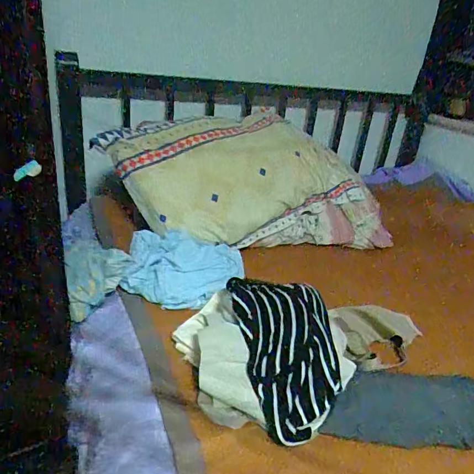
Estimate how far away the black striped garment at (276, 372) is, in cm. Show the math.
Edges: (258, 280), (299, 445)
Physical size ≈ 28.1 cm
Apparent size = sqrt((299 - 258)^2 + (445 - 280)^2) = 170 px
Focal length ≈ 400 px
Distance from the camera = focal length * physical size / apparent size = 400 * 28.1 / 170 = 66.1 cm
